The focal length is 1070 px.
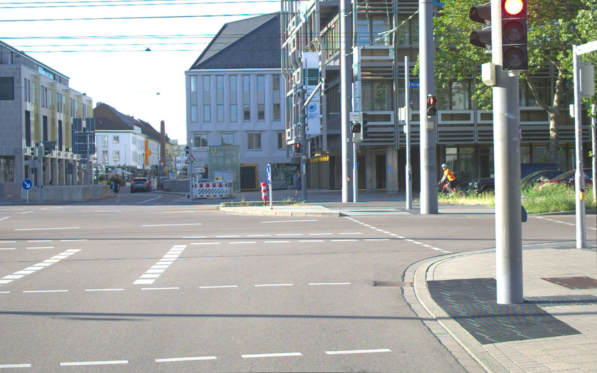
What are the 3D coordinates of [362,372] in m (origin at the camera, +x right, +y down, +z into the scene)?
(0.49, 1.39, 7.89)

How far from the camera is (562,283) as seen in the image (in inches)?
530

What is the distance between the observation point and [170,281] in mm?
13968

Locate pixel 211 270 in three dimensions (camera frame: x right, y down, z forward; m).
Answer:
(-1.22, 1.26, 15.37)

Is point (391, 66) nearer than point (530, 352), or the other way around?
point (530, 352)

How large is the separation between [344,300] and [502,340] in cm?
299

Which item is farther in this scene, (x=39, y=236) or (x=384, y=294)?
(x=39, y=236)

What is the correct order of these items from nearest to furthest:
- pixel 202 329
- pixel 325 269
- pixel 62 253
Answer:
pixel 202 329 → pixel 325 269 → pixel 62 253

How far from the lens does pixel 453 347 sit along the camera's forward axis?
9.00 metres

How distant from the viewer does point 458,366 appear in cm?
819

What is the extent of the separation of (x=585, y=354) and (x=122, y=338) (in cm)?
391

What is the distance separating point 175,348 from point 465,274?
21.6ft

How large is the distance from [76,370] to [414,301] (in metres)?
5.15

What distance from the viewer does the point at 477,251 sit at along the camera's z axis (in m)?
19.2

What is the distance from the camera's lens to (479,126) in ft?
217

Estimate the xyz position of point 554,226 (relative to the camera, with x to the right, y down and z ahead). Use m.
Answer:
(6.09, 1.03, 25.20)

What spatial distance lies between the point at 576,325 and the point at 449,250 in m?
9.16

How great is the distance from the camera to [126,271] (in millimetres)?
15291

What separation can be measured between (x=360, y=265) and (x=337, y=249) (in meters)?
3.34

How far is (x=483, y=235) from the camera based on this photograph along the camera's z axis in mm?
22608

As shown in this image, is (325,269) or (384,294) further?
(325,269)

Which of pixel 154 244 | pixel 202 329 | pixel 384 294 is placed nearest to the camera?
pixel 202 329

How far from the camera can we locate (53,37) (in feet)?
111
